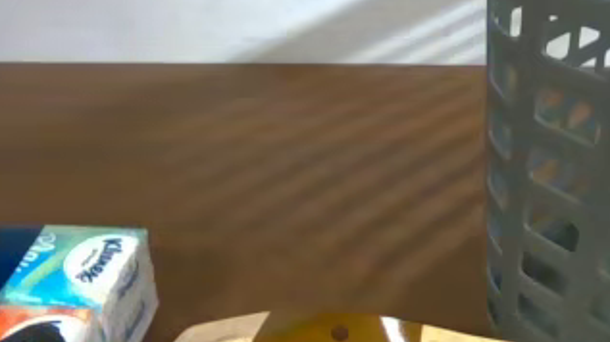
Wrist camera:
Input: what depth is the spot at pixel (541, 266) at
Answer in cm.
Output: 22.1 cm
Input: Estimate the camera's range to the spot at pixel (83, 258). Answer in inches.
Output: 11.7 in
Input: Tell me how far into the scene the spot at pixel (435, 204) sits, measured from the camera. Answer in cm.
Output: 42.0 cm
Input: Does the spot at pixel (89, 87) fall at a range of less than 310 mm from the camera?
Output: no
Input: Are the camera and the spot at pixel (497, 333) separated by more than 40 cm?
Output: no
